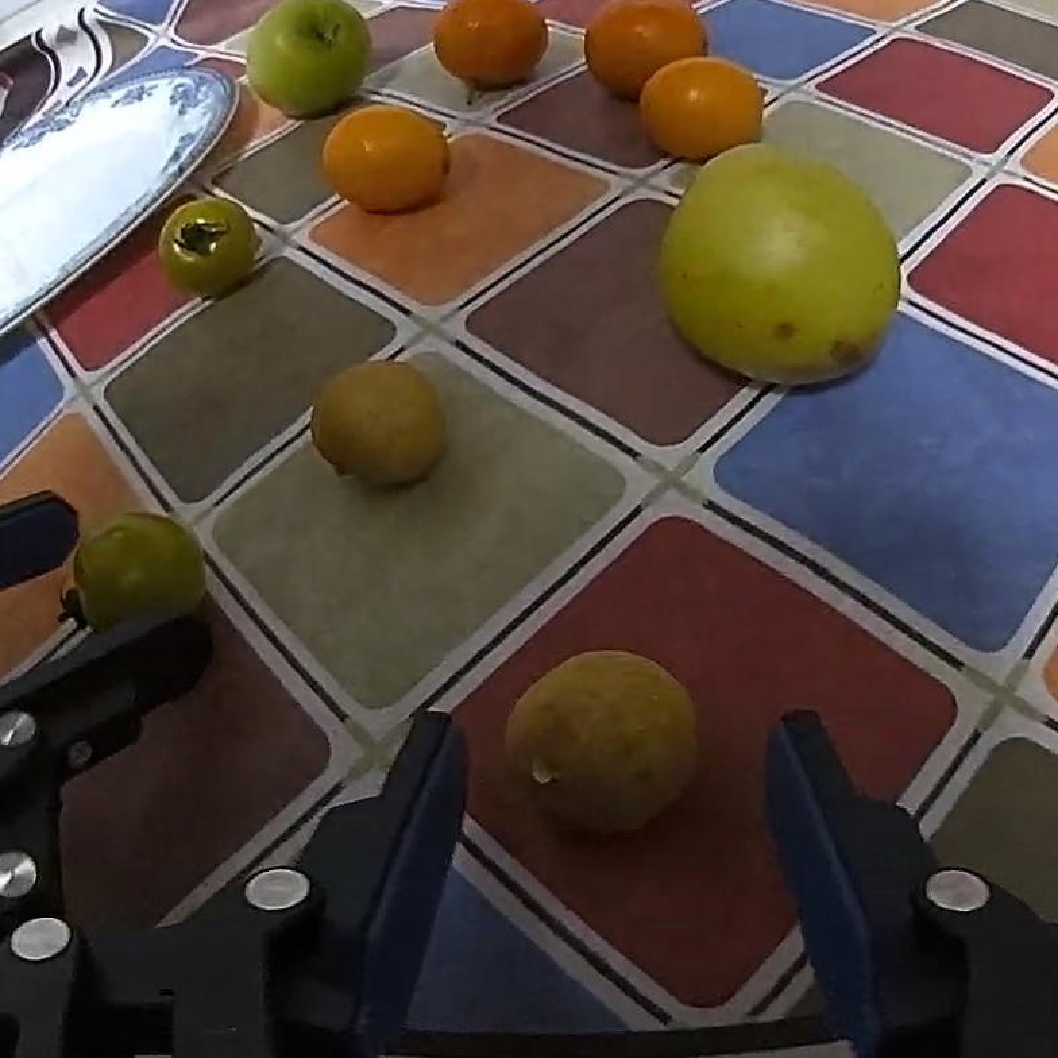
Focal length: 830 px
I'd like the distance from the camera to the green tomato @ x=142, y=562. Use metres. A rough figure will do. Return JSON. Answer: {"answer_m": 0.14}
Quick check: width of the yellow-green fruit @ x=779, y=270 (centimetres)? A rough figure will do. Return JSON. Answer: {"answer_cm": 5}
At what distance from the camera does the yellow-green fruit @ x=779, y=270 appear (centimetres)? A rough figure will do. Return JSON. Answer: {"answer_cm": 15}
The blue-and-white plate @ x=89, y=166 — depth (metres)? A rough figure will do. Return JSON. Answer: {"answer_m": 0.30}
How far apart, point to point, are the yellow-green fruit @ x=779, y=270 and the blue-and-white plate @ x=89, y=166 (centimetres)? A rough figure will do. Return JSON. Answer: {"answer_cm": 33}
